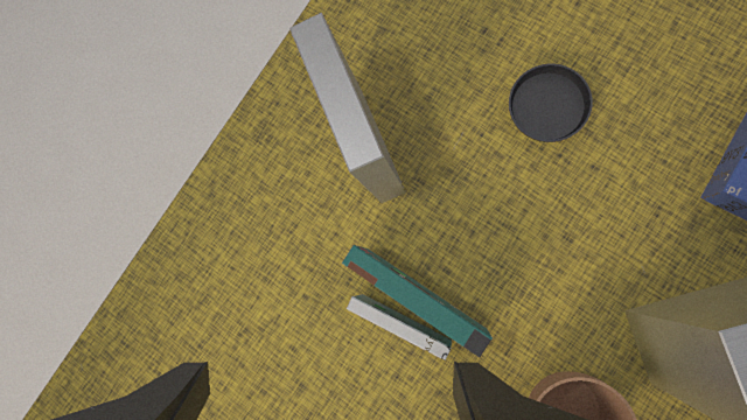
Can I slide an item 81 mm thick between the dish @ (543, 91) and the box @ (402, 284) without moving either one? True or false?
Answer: True.
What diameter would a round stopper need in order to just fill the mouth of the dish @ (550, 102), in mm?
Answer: About 53 mm.
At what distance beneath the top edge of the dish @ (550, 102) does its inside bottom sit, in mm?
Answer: About 9 mm.
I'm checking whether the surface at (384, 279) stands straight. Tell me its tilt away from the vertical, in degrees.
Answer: About 90°.
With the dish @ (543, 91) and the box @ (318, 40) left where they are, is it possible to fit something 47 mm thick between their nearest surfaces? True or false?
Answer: True.
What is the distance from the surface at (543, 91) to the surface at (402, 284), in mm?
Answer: About 175 mm.
